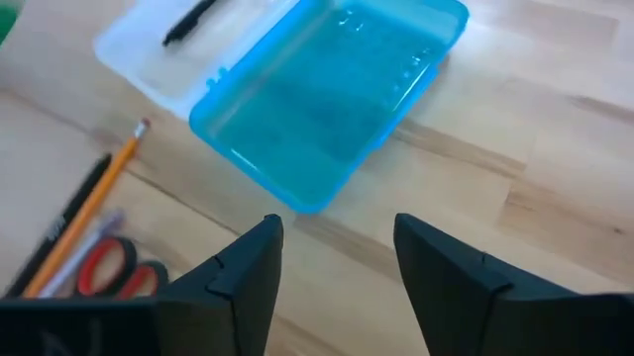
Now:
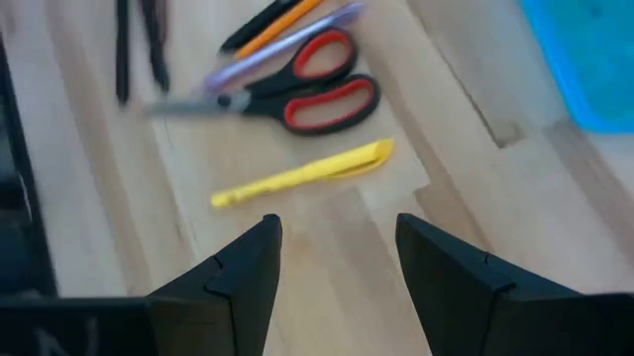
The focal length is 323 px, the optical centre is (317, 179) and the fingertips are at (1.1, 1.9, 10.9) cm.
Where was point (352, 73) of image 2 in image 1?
[137, 267]
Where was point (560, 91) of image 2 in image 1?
[280, 197]
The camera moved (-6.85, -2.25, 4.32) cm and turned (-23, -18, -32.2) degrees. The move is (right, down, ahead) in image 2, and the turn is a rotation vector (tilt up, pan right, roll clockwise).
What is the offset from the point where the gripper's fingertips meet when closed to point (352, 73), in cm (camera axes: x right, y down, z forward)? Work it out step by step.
Match in image 1: (137, 267)
Lens distortion: small
Without the rotation = (137, 267) rotated by (23, 18, 32.2) degrees = (265, 65)
Parallax in x = 265 - 352 = -87 px
Pixels from centre = 265 - 317 = -52 px
Depth = (focal length * move right - pixels from centre * move ahead) / parallax = (323 * (-6.85) - (-52) * 4.32) / (-87) = (-2212.55 - (-224.64)) / (-87) = -1987.91 / (-87) = 22.8 cm
Right of the camera = (x - centre x) * depth / focal length = (352 - 317) * 22.8 / 323 = 2.5 cm
Down from the camera = (y - centre y) * depth / focal length = (73 - 179) * 22.8 / 323 = -7.5 cm
From the fingertips = (right, down, depth) - fingertips = (2.5, -7.5, 22.8) - (1.1, 1.9, 10.9) = (1.4, -9.4, 11.9) cm
If I closed now, would that point be between the fingertips? no
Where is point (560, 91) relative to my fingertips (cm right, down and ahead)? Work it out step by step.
Match in image 1: (280, 197)
Lens distortion: small
Without the rotation = (280, 197) rotated by (23, 18, 32.2) degrees = (414, 73)
Parallax in x = 414 - 560 = -146 px
Pixels from centre = 414 - 317 = 97 px
Depth = (focal length * move right - pixels from centre * move ahead) / parallax = (323 * (-6.85) - 97 * 4.32) / (-146) = (-2212.55 - 419.04) / (-146) = -2631.59 / (-146) = 18.0 cm
Right of the camera ~ 13.7 cm
Down from the camera ~ -5.0 cm
From the fingertips = (right, down, depth) - fingertips = (13.7, -5.0, 18.0) - (1.1, 1.9, 10.9) = (12.6, -6.9, 7.1) cm
If I closed now, would that point be between the fingertips? no
